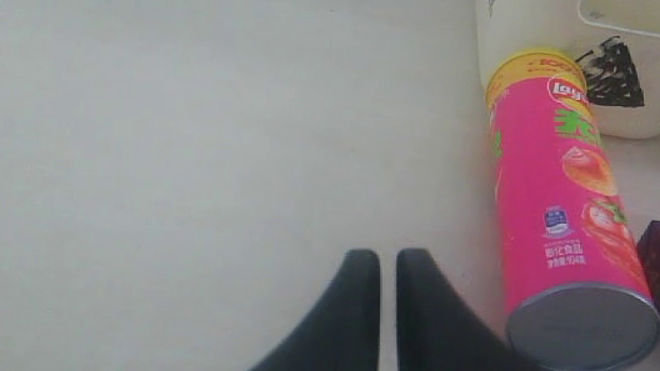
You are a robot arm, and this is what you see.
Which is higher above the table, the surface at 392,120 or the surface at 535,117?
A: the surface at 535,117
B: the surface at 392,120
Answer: A
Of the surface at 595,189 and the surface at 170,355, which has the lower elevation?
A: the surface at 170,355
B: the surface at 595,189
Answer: A
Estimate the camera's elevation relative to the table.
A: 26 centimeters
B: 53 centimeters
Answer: A
